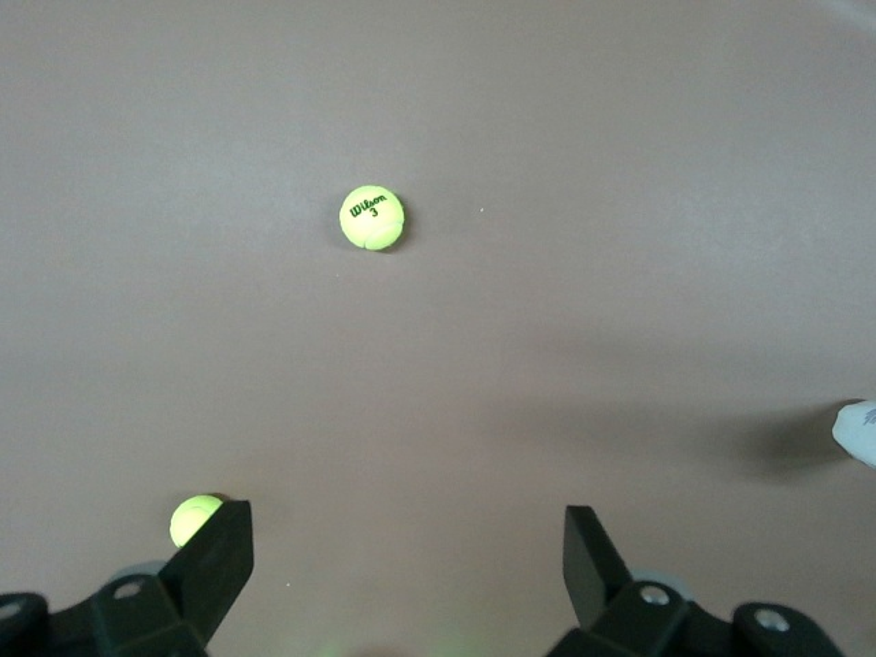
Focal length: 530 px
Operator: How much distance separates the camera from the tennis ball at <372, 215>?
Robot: 21.9 in
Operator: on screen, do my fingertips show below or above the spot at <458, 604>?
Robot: Above
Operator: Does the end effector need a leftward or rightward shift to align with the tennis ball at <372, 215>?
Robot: Left
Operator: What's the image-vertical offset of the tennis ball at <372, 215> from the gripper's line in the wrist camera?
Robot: 6.0 in up
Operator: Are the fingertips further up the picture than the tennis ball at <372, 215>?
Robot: No
